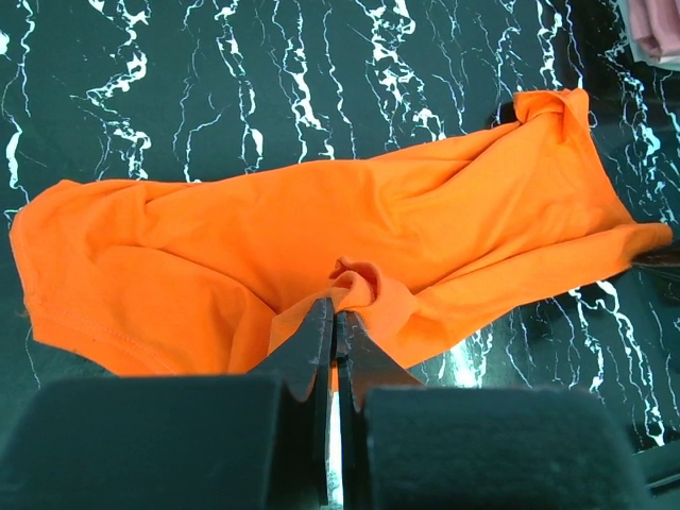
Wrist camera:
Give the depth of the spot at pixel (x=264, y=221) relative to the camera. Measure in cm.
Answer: Close to 36.0 centimetres.
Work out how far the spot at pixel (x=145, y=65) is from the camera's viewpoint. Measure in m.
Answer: Depth: 0.375 metres.
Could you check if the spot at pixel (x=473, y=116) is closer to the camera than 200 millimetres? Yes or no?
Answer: no
